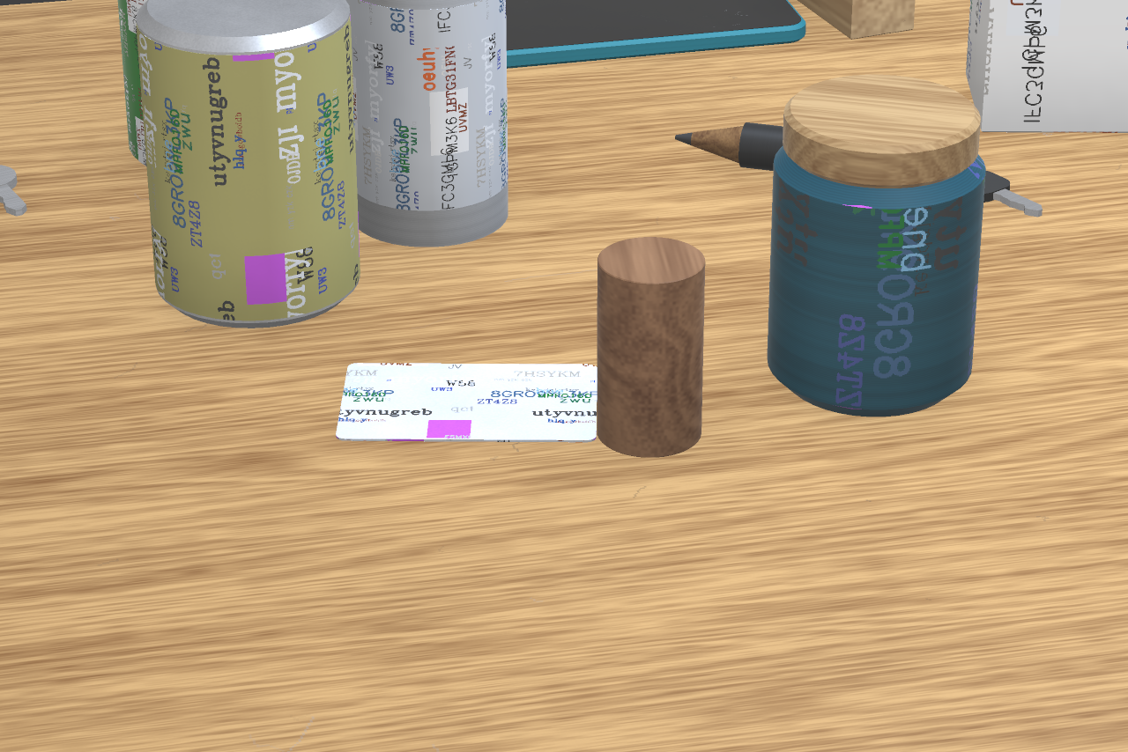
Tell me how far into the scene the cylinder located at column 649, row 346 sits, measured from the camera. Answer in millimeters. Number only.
949

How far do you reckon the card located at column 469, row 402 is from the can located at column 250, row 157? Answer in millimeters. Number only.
114

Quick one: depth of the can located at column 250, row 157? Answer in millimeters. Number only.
1017

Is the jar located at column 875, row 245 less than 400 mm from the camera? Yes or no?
No

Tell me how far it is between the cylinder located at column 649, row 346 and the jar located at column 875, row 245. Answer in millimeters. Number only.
80

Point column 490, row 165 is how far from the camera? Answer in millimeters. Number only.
1108

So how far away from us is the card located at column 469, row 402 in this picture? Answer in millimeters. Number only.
1000

